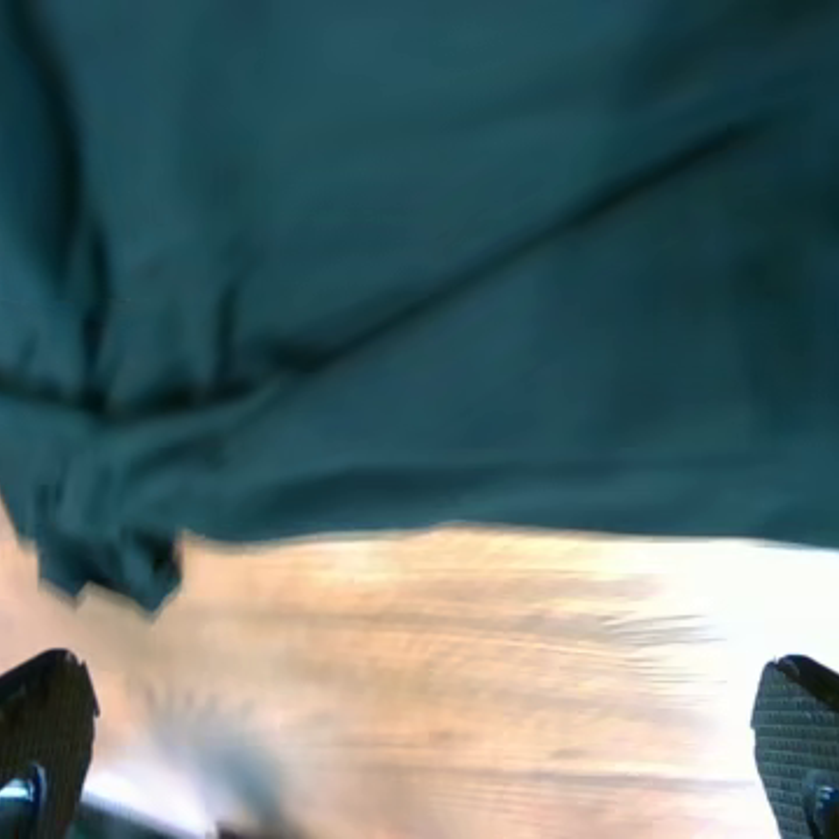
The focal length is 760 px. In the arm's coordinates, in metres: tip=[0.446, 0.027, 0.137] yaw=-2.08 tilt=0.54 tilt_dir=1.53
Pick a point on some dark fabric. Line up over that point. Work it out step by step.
Dark fabric: pixel (623, 266)
Spot straight below the gripper: (689, 251)
Error right in the image ≈ -0.016 m
Error up in the image ≈ -0.008 m
Image right, in the arm's axes = (cos(yaw), sin(yaw)) = (cos(-2.08), sin(-2.08)) = (-0.487, -0.873)
Image up, in the arm's axes = (-sin(yaw), cos(yaw)) = (0.873, -0.487)
Move = error right × image right + error up × image up = -0.016 × (-0.487, -0.873) + (-0.008) × (0.873, -0.487) = (0.001, 0.018) m
Target = tip + move = (0.446, 0.027) + (0.001, 0.018) = (0.447, 0.045) m
Distance to move = √(0.001² + 0.018²) = 0.018 m
Lined up before moving (within 0.02 m)? 0.018 < 0.02, so yes
